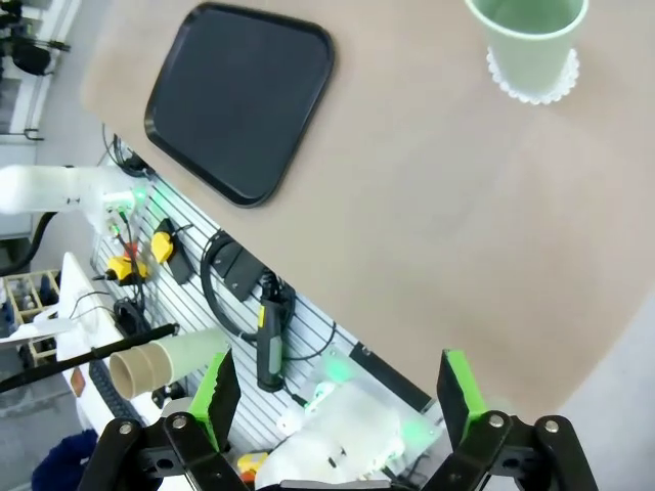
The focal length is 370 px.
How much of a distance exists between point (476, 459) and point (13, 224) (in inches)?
167.59

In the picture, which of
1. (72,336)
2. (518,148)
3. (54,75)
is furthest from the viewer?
(54,75)

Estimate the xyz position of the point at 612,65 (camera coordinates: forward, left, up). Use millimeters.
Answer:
(260, -288, 193)

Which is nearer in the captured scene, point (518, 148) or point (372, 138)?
point (518, 148)

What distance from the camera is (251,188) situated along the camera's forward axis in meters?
0.492

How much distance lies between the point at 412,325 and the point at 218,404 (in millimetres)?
323

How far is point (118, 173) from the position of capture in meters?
0.811

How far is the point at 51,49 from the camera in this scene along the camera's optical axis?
2566 millimetres

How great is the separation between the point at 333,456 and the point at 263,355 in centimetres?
25.6

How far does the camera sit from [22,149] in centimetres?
290.7

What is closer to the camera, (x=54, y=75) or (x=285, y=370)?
(x=285, y=370)

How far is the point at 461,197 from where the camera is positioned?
36.2 cm

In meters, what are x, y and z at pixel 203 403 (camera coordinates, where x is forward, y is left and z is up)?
(0.102, 0.038, -0.045)

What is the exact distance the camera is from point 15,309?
7.337 ft

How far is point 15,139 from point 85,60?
4.524 feet

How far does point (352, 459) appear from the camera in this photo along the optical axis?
1.529 ft

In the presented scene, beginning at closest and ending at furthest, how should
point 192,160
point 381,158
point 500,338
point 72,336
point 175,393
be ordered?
point 500,338 → point 381,158 → point 192,160 → point 175,393 → point 72,336

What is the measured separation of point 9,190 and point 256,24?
0.590 metres

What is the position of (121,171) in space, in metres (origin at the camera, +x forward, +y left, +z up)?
(0.819, 0.520, 0.213)

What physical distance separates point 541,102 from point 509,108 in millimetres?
36

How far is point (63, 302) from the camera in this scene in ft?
3.494

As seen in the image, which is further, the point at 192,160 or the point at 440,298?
the point at 192,160

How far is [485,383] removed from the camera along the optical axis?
36.7cm
